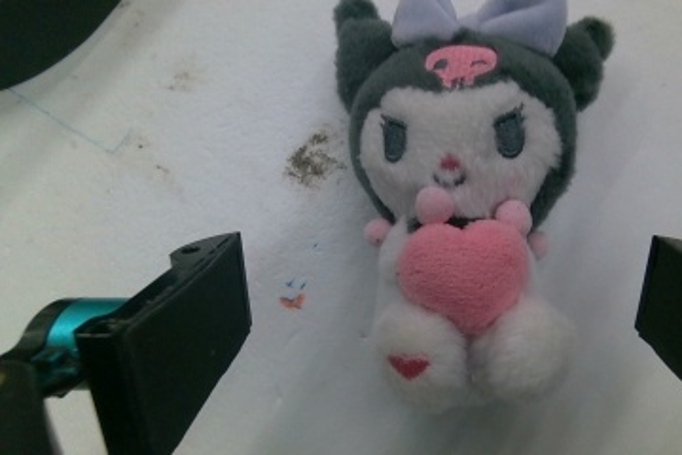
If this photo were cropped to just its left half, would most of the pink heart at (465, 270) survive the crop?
No
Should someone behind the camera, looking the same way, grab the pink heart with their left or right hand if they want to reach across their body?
Left
